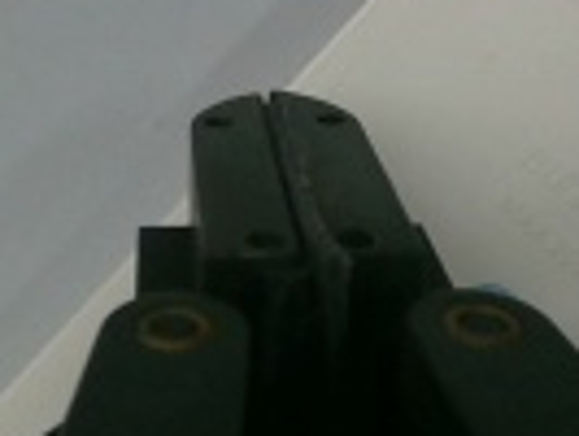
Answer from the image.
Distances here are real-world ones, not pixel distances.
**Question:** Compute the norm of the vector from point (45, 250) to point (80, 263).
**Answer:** 0.6 centimeters.

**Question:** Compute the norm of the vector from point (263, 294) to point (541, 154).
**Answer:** 4.9 centimeters.

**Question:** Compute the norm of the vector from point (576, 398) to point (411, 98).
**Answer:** 5.6 centimeters.

